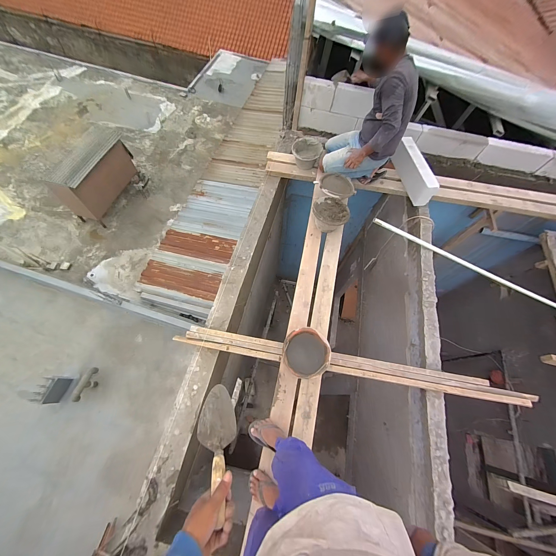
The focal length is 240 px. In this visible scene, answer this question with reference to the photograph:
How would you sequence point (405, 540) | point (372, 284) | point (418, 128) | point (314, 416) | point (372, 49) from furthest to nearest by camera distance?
1. point (372, 284)
2. point (418, 128)
3. point (372, 49)
4. point (314, 416)
5. point (405, 540)

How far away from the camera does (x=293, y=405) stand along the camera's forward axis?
1.283 meters

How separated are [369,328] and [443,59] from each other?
2.246 metres

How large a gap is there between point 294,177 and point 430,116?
1341 mm

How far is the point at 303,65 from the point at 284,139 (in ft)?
1.726

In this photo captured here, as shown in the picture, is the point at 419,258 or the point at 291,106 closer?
the point at 419,258

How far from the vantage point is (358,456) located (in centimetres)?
211.4

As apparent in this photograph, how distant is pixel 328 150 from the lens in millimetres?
1951

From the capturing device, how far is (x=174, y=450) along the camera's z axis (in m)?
1.232

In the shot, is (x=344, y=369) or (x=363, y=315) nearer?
(x=344, y=369)

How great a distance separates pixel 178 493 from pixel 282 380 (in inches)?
35.45

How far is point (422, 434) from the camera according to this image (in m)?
1.396

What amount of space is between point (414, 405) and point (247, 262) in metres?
1.416

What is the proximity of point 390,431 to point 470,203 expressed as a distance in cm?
194.5

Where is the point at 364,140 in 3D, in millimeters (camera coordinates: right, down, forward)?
(609, -974, 1725)

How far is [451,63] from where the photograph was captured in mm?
1766

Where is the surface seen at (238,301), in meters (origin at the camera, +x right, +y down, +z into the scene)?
(-0.262, 0.155, 1.622)

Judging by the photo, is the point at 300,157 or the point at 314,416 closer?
the point at 314,416

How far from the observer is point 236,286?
64.50 inches

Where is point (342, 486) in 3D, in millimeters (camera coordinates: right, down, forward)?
(150, 484, 564)

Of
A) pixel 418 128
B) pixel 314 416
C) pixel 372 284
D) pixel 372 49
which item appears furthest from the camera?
pixel 372 284

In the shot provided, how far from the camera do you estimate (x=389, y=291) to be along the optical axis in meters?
2.230

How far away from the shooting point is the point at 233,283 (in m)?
1.645
